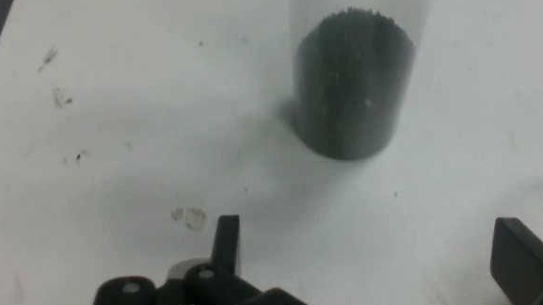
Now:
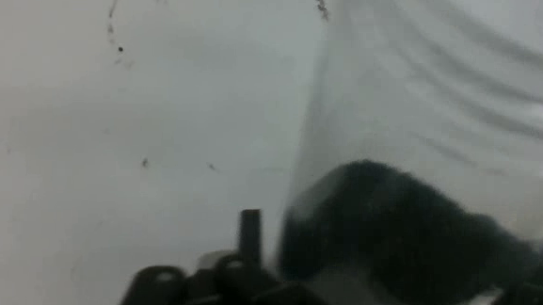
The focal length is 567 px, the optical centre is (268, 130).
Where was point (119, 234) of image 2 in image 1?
[191, 87]
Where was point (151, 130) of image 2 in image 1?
[201, 23]
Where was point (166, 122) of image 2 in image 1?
[210, 17]
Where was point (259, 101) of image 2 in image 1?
out of view
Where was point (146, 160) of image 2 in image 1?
[201, 41]
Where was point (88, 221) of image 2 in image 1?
[171, 81]
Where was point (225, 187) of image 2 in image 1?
[255, 51]
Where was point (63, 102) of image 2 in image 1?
[141, 13]
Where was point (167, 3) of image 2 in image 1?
out of view
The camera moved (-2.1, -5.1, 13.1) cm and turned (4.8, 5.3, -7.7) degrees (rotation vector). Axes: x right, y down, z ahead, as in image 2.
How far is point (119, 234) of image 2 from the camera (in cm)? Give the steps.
Same point in image 1: (191, 87)
Lens distortion: small
Corrected for the turn = (191, 87) rotated by (-4.8, -5.3, 7.7) degrees = (141, 121)
Shift in y = 121 - 234 = -113 px
Pixels from centre = 121 - 130 = -9 px
Depth = (focal length * move down - pixels from centre * move ahead) / shift = (567 * (-5.1) - (-9) * 13.1) / (-113) = (-2891.7 - (-117.9)) / (-113) = -2773.8 / (-113) = 24.5 cm
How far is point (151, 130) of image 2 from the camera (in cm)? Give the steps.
Same point in image 1: (201, 23)
Lens distortion: small
Corrected for the turn = (201, 23) rotated by (-4.8, -5.3, 7.7) degrees = (160, 59)
Shift in y = 59 - 130 = -71 px
Pixels from centre = 59 - 130 = -71 px
Depth = (focal length * move down - pixels from centre * move ahead) / shift = (567 * (-5.1) - (-71) * 13.1) / (-71) = (-2891.7 - (-930.1)) / (-71) = -1961.6 / (-71) = 27.6 cm
